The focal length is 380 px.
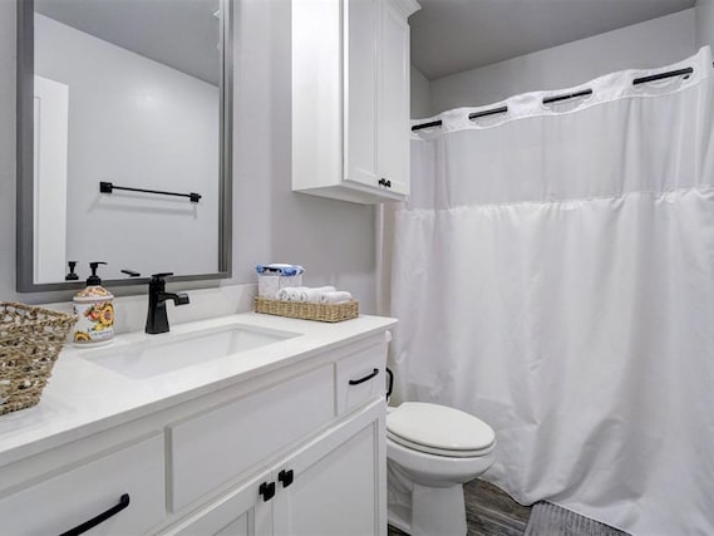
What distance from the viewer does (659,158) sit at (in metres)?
1.66

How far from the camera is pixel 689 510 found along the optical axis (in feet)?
5.11

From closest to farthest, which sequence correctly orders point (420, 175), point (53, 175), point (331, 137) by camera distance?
point (53, 175), point (331, 137), point (420, 175)

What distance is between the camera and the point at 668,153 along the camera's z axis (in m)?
1.65

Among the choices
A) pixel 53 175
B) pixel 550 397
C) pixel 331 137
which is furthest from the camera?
pixel 550 397

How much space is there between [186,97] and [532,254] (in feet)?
5.33

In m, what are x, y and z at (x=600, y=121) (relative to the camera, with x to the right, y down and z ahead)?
(1.10, -0.66, 1.75)

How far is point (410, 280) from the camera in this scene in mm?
2154

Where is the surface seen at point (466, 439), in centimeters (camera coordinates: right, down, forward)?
(41, 65, 147)

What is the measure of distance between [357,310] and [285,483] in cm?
59

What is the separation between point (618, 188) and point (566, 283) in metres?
0.47

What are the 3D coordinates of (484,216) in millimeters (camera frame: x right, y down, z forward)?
(660, -265, 1999)

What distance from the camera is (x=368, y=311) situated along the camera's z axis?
2.16 meters

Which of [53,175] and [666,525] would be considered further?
[666,525]

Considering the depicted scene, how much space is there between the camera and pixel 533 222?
1.89 meters

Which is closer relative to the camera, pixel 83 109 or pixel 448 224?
pixel 83 109

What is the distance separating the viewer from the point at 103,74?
1.03 meters

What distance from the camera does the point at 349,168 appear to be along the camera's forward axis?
1.46 metres

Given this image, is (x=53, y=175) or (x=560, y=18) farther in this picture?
(x=560, y=18)

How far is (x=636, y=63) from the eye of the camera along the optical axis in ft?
7.04

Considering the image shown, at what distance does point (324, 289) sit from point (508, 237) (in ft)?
3.64

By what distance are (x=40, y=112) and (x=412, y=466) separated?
62.8 inches

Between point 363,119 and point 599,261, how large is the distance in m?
1.23
